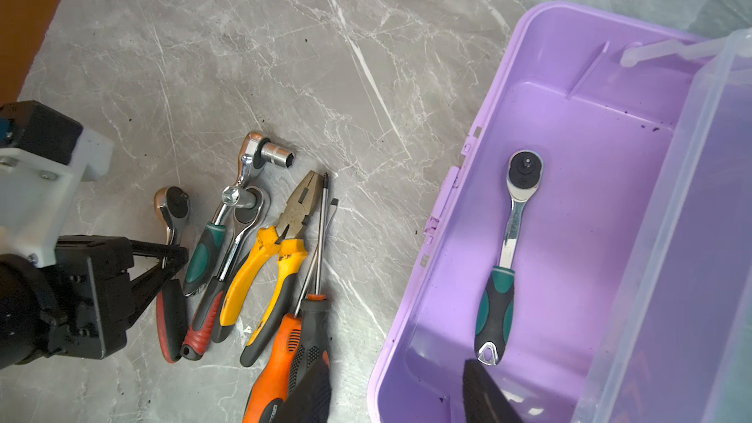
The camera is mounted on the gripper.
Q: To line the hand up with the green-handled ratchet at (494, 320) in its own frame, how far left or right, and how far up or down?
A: Right: 0.072m, down: 0.069m.
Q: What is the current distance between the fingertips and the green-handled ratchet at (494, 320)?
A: 0.133m.
